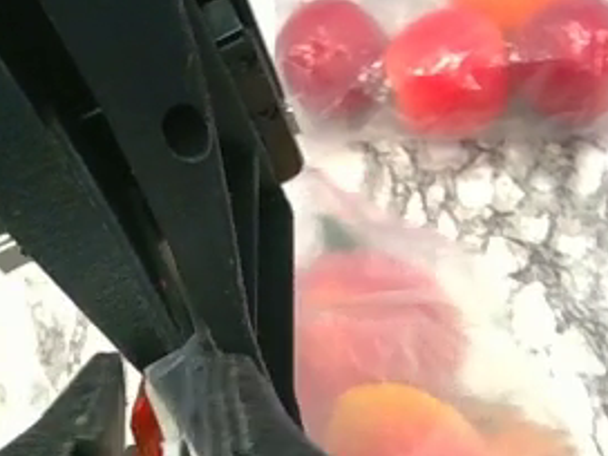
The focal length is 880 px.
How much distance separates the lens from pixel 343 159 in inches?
23.82

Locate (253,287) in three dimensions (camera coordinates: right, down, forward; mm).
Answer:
(-11, 12, 180)

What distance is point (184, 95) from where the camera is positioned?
14.6 centimetres

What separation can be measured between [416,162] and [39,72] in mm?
459

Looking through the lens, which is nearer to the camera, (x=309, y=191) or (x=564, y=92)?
(x=564, y=92)

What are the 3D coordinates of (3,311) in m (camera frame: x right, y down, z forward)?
(-0.220, 0.061, 0.623)

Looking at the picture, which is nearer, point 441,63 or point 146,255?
point 146,255

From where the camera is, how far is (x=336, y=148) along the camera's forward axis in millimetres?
611

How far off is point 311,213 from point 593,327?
0.615 feet

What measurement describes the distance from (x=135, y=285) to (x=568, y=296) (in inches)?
15.97

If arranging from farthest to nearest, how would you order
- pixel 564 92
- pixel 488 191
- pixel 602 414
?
pixel 488 191
pixel 564 92
pixel 602 414

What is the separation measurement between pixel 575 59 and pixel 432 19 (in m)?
0.088

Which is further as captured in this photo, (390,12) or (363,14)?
(390,12)

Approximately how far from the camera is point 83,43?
0.448 ft

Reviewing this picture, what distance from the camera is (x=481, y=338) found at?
0.518 m

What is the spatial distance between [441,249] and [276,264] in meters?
0.362

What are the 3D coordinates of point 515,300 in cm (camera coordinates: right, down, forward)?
(12.1, 4.2, 52.3)

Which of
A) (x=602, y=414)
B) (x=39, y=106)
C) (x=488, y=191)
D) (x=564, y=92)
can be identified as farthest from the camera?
(x=488, y=191)

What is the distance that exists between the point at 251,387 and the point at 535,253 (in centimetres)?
43.5

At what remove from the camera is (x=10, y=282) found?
0.634 meters

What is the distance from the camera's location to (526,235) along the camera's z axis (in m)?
0.542

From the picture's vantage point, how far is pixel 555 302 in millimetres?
517

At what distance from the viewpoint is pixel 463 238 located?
0.552 m
